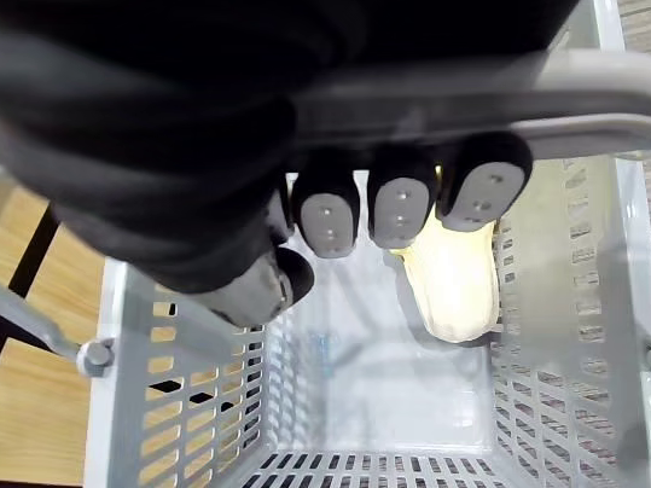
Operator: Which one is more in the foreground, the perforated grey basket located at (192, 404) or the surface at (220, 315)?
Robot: The surface at (220, 315).
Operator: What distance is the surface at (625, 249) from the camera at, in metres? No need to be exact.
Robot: About 0.14 m.
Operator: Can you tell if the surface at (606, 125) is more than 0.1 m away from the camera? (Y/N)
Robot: N.
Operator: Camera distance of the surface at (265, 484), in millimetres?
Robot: About 249 mm.
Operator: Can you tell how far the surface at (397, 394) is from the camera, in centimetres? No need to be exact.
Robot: About 31 cm.
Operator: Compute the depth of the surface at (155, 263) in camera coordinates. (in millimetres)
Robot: About 68 mm.
